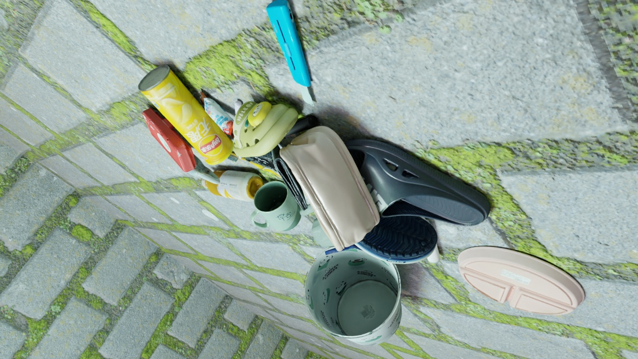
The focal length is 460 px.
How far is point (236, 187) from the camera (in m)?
1.075
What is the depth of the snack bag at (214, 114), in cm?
86.6
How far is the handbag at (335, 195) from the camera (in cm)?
80.2
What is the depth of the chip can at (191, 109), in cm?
89.9
